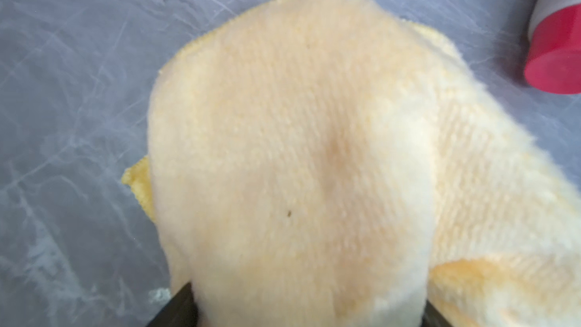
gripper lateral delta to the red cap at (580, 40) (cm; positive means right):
+10
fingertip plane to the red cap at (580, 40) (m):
0.04
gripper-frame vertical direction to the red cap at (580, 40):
up
